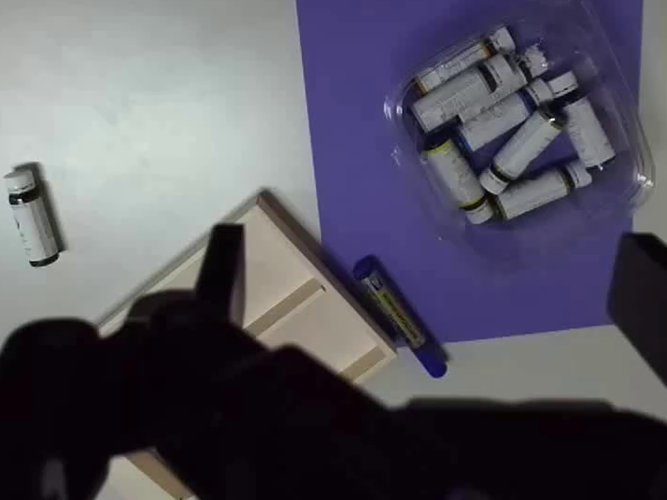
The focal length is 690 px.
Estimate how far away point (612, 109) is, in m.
0.528
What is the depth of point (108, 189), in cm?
56.2
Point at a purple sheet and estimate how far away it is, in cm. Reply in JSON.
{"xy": [357, 51], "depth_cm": 52.7}
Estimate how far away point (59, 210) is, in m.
0.567
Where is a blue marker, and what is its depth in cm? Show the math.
Pixel: (399, 314)
Endpoints: (360, 261), (445, 371)
Apparent span = √((445 − 360)² + (371 − 261)²) = 139 px
Real span ≈ 12.6 cm
Distance = focal length × real span / apparent span = 690 × 12.6 / 139 = 62.5 cm
